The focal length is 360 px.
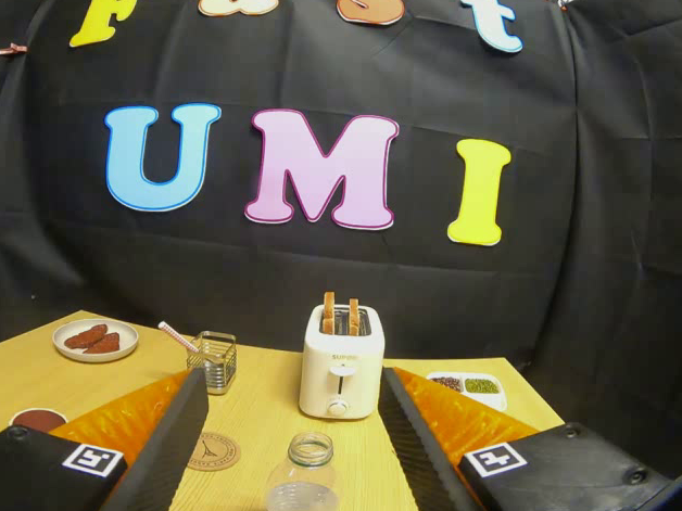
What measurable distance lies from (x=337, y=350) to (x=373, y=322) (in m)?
0.11

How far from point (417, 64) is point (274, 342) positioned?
2.869ft

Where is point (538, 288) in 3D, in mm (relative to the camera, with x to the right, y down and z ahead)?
(543, 109, 869)

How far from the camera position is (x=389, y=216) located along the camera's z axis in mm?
798

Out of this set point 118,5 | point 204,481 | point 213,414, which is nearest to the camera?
point 204,481

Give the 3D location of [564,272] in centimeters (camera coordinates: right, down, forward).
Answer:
(63.6, 6.7, 86.8)

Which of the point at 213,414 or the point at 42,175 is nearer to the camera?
the point at 213,414

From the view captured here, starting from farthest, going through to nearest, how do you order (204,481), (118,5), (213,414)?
(118,5), (213,414), (204,481)

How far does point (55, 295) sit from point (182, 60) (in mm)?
877

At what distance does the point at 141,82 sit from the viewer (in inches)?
28.26

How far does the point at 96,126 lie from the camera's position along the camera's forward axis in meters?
0.73

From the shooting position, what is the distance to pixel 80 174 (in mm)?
752

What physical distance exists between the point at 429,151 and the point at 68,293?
3.611ft

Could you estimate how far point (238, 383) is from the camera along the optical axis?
607mm

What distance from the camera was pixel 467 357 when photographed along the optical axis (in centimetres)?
88.6

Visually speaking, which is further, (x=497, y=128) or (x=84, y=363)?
(x=497, y=128)

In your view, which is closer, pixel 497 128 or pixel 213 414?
pixel 213 414

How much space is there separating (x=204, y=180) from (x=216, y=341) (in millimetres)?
416

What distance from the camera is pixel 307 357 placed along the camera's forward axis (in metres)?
0.50

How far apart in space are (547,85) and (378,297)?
2.763 ft

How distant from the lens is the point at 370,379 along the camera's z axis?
49.7cm

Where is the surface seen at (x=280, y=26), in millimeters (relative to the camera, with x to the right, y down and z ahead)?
(-137, -668, 720)

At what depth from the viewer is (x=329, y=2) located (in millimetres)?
718
